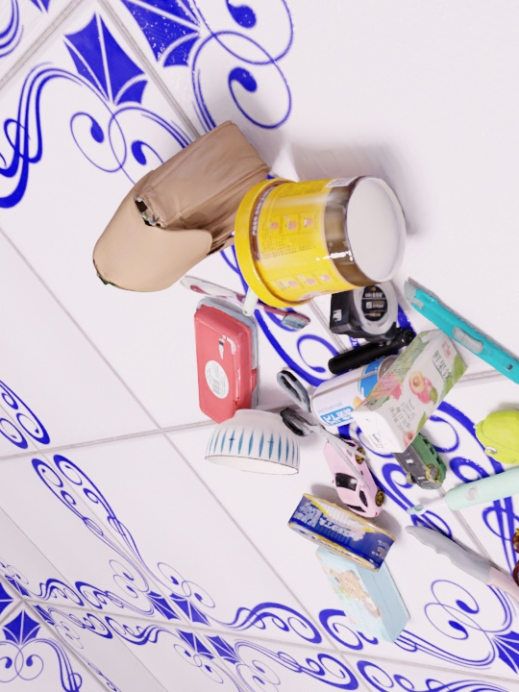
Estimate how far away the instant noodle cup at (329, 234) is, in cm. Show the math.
Edge pixels: (233, 241), (405, 241)
True size parallel to the image plane ≈ 15.3 cm
Apparent size = 405 - 233 = 172 px
Focal length ≈ 880 px
Depth = focal length · true size / apparent size = 880 · 15.3 / 172 = 78.3 cm
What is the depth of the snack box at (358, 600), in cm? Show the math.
Edge pixels: (322, 546), (370, 639)
True size parallel to the image plane ≈ 14.7 cm
Apparent size = √((370 - 322)² + (639 - 546)²) = 105 px
Depth = focal length · true size / apparent size = 880 · 14.7 / 105 = 123.2 cm
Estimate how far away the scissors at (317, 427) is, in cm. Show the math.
Edge pixels: (281, 370), (370, 491)
True size parallel to the image plane ≈ 17.8 cm
Apparent size = √((370 - 281)² + (491 - 370)²) = 150 px
Depth = focal length · true size / apparent size = 880 · 17.8 / 150 = 104.4 cm
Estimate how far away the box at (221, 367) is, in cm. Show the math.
Edge pixels: (219, 299), (222, 422)
True size parallel to the image plane ≈ 15.4 cm
Apparent size = √((222 - 219)² + (422 - 299)²) = 123 px
Depth = focal length · true size / apparent size = 880 · 15.4 / 123 = 110.2 cm
